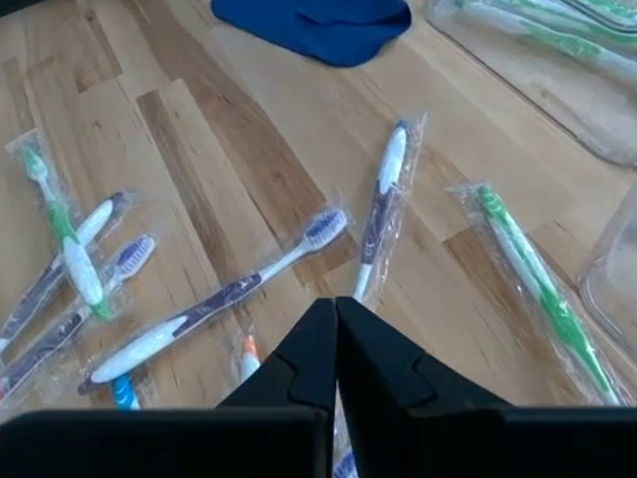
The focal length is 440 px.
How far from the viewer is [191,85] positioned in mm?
372

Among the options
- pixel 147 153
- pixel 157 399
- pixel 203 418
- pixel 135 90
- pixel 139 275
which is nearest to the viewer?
pixel 203 418

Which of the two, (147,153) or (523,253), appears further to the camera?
(147,153)

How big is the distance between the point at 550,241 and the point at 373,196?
0.358 ft

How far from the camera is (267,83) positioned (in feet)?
1.191

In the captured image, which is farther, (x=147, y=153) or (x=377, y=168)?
(x=147, y=153)

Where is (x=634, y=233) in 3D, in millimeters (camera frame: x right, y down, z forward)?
(180, -3, 258)

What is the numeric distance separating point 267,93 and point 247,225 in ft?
0.415

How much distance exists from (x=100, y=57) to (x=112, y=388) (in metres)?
0.316

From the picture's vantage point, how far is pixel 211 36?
403 mm

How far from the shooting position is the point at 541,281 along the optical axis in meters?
0.247

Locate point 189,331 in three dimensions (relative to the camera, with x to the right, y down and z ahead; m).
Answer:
(-0.076, 0.055, 0.258)

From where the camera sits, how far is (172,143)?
0.339m

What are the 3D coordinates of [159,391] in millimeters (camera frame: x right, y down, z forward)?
(-89, 85, 243)

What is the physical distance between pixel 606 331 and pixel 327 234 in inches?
6.35

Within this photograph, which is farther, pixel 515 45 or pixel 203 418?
pixel 515 45

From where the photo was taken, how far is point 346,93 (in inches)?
13.71

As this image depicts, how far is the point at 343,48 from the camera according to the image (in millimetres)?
373

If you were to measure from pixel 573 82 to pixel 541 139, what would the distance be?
63 mm

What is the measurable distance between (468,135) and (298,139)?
4.78 inches

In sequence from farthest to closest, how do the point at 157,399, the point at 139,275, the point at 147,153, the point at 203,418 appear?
the point at 147,153
the point at 139,275
the point at 157,399
the point at 203,418

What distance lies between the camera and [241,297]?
0.265 m

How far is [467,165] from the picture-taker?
0.991ft
